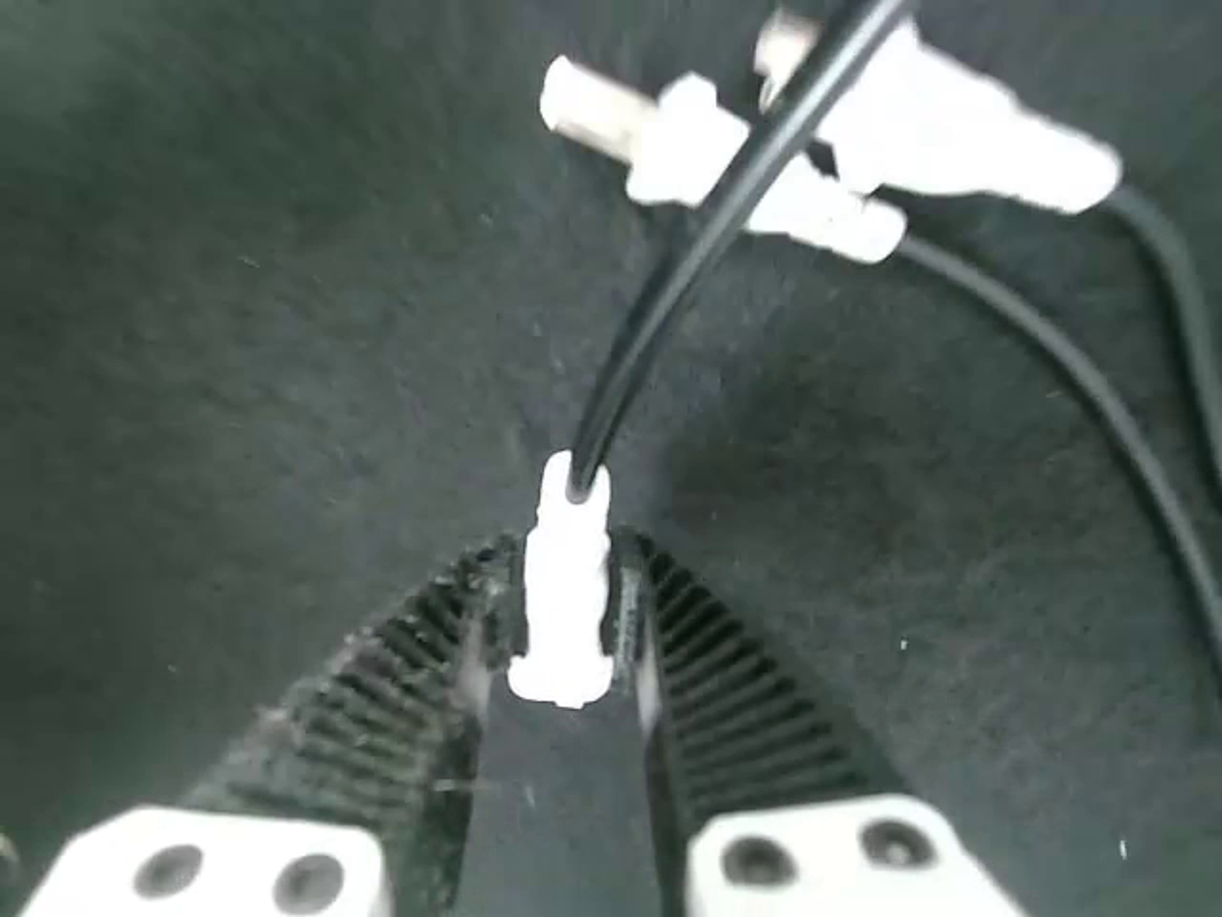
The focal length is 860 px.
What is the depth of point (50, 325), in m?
0.150
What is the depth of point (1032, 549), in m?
0.159
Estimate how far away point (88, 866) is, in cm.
7.3
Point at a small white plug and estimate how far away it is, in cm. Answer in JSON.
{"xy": [564, 598], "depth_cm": 12.3}
